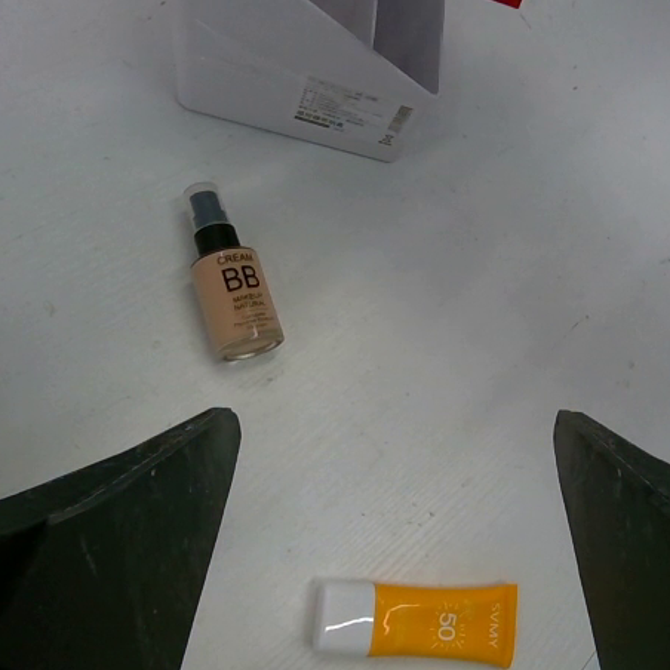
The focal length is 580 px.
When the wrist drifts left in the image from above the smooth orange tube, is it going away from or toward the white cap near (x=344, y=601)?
Toward.
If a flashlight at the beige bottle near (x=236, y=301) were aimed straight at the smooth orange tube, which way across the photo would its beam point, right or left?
Right.
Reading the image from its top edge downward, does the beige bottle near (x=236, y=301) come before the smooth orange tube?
Yes.
